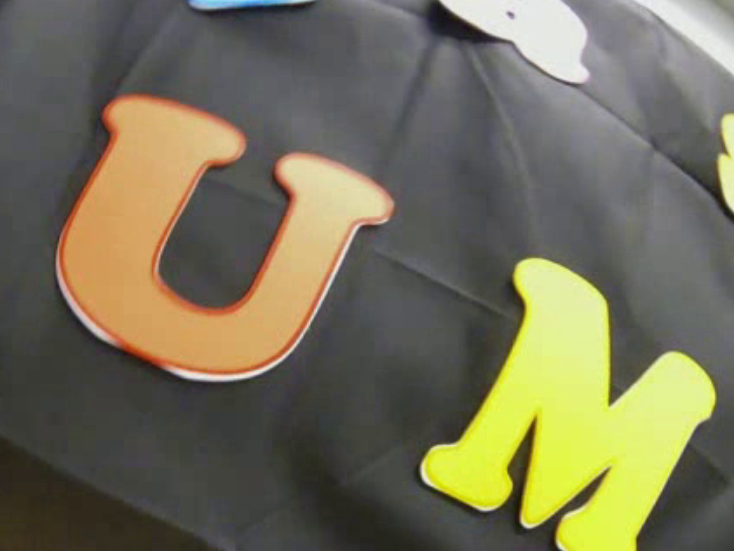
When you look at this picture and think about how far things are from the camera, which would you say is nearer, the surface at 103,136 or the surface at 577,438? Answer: the surface at 103,136
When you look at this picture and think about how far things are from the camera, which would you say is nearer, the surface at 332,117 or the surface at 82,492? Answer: the surface at 82,492
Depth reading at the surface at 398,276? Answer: 530 millimetres
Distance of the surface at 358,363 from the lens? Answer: 512 millimetres
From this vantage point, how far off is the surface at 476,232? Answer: 553 millimetres
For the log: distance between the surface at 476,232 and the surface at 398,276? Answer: 99 millimetres
